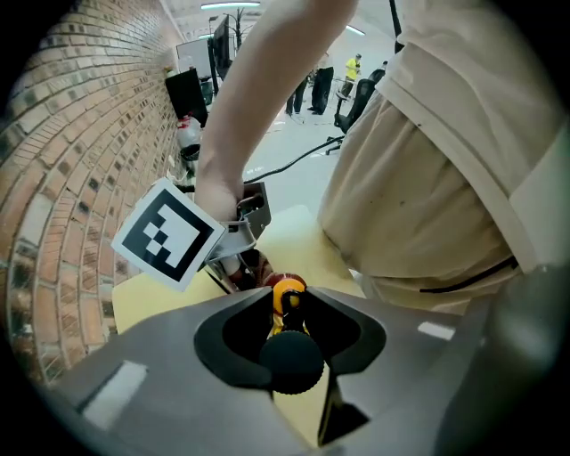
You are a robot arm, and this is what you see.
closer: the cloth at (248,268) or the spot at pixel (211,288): The cloth at (248,268)
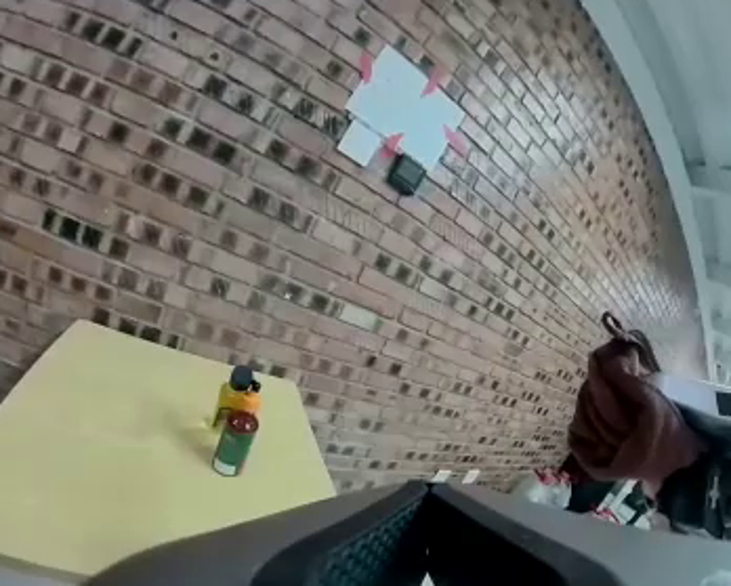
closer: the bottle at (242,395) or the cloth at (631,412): The cloth
